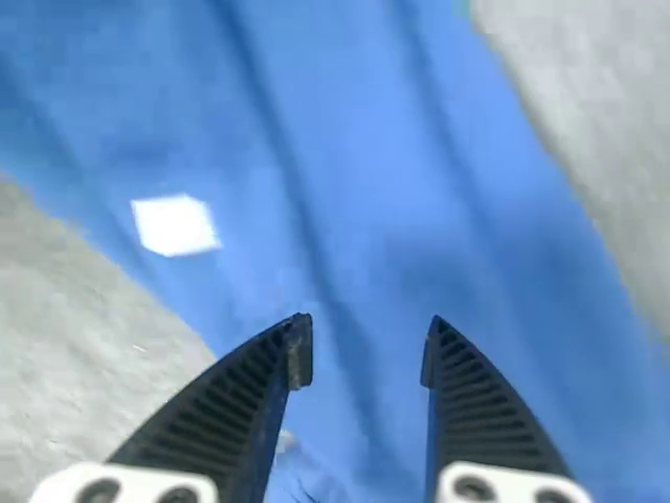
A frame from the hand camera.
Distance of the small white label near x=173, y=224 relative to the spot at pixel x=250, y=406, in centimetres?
8.8
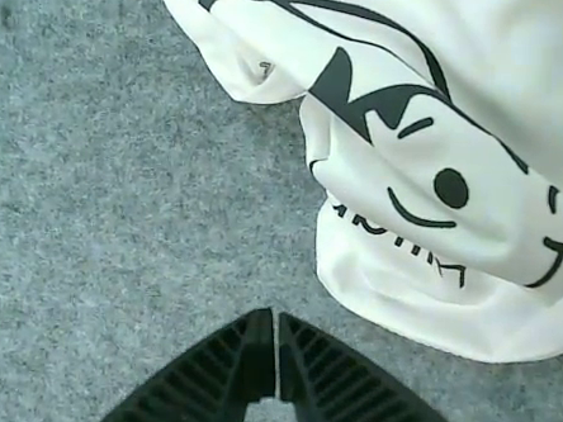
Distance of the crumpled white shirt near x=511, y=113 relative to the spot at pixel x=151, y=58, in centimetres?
13.6
